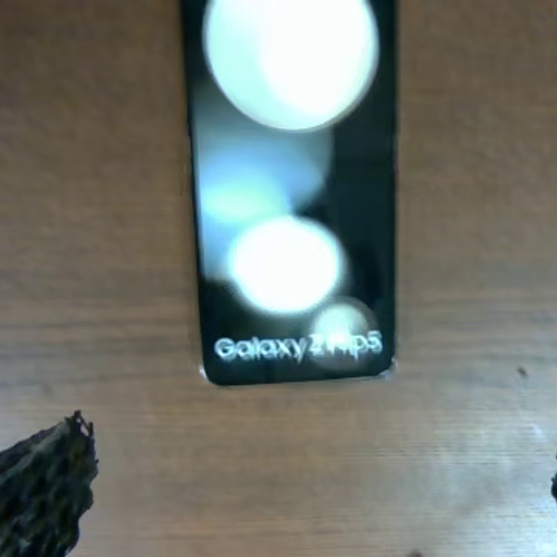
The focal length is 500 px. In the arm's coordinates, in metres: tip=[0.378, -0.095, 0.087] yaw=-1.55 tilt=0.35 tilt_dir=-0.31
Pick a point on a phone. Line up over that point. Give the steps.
Phone: at (290, 59)
Going straight down, the gripper lands at: (305, 342)
Offset right in the picture ≈ -0.006 m
Offset up in the picture ≈ 0.098 m
Picture right, in the arm's axes = (cos(yaw), sin(yaw)) = (cos(-1.55), sin(-1.55)) = (0.021, -1.000)
Picture up, in the arm's axes = (-sin(yaw), cos(yaw)) = (1.000, 0.021)
Move = offset right × picture right + offset up × picture up = -0.006 × (0.021, -1.000) + 0.098 × (1.000, 0.021) = (0.098, 0.008) m
Target = tip + move = (0.378, -0.095) + (0.098, 0.008) = (0.476, -0.087) m
Length of the move = √(0.098² + 0.008²) = 0.098 m
Lined up to begin with (within 0.02 m)? 0.098 ≥ 0.02, so no
